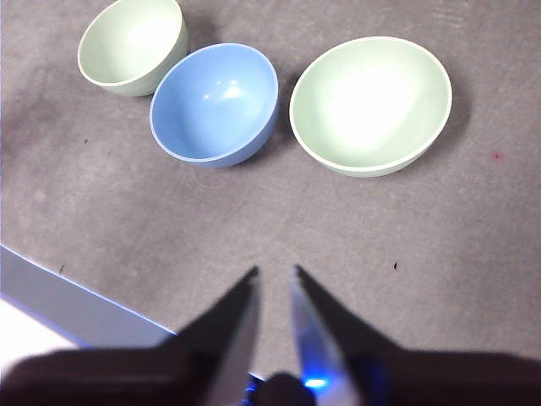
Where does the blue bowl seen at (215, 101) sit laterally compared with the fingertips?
6.9cm left

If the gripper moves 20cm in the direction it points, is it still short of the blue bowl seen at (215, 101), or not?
yes

